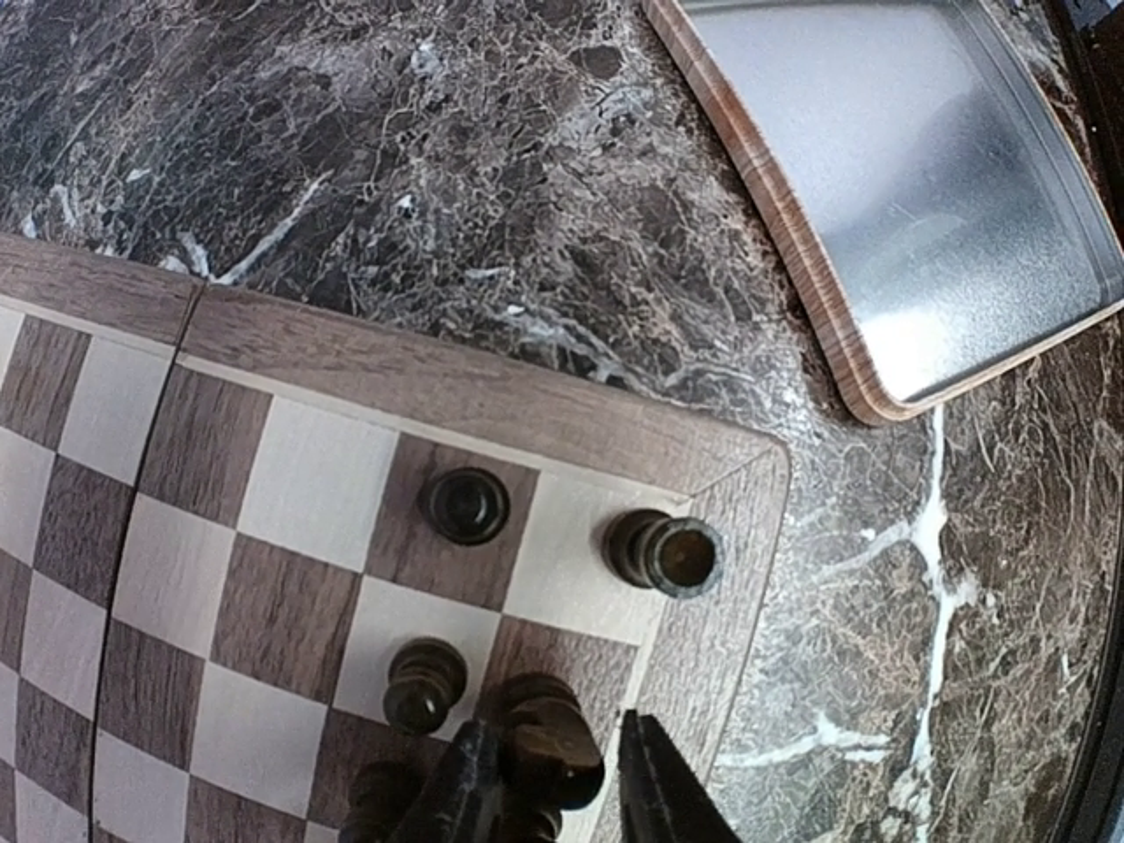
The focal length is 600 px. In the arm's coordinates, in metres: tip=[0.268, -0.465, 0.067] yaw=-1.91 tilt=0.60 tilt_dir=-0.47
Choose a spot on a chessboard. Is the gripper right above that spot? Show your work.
Chessboard: at (223, 561)
Spot straight below the gripper: (561, 743)
Gap right in the image ≈ -0.070 m
Gap up in the image ≈ 0.029 m
Image right, in the arm's axes = (cos(yaw), sin(yaw)) = (cos(-1.91), sin(-1.91)) = (-0.333, -0.943)
Image up, in the arm's axes = (-sin(yaw), cos(yaw)) = (0.943, -0.333)
Move = gap right * image right + gap up * image up = -0.070 * (-0.333, -0.943) + 0.029 * (0.943, -0.333) = (0.051, 0.056) m
New position = tip + move = (0.268, -0.465) + (0.051, 0.056) = (0.319, -0.409) m
Distance to move = sqrt(0.051^2 + 0.056^2) = 0.076 m
Lined up (within 0.02 m)? 0.076 >= 0.02, so no
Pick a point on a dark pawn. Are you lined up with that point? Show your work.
Dark pawn: at (427, 677)
Spot straight below the gripper: (561, 743)
Gap right in the image ≈ -0.022 m
Gap up in the image ≈ 0.011 m
Image right, in the arm's axes = (cos(yaw), sin(yaw)) = (cos(-1.91), sin(-1.91)) = (-0.333, -0.943)
Image up, in the arm's axes = (-sin(yaw), cos(yaw)) = (0.943, -0.333)
Move = gap right * image right + gap up * image up = -0.022 * (-0.333, -0.943) + 0.011 * (0.943, -0.333) = (0.018, 0.017) m
New position = tip + move = (0.268, -0.465) + (0.018, 0.017) = (0.286, -0.448) m
Distance to move = sqrt(0.018^2 + 0.017^2) = 0.025 m
Lined up (within 0.02 m)? 0.025 >= 0.02, so no
